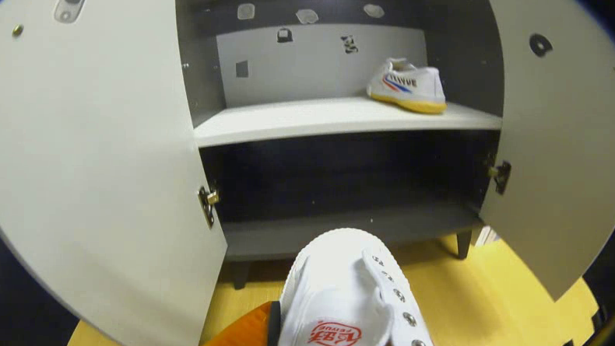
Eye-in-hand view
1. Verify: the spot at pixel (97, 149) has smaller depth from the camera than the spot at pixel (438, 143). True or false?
true
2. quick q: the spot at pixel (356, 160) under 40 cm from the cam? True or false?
false
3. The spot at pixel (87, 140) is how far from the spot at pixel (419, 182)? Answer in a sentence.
It comes to 57.3 cm.
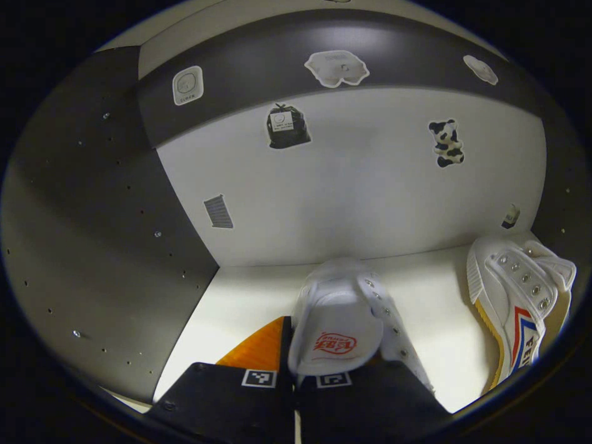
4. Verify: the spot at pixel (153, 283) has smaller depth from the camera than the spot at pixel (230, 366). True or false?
false
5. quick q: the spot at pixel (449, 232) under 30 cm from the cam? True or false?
true
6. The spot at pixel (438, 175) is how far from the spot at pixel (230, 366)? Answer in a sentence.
It comes to 22.3 cm.
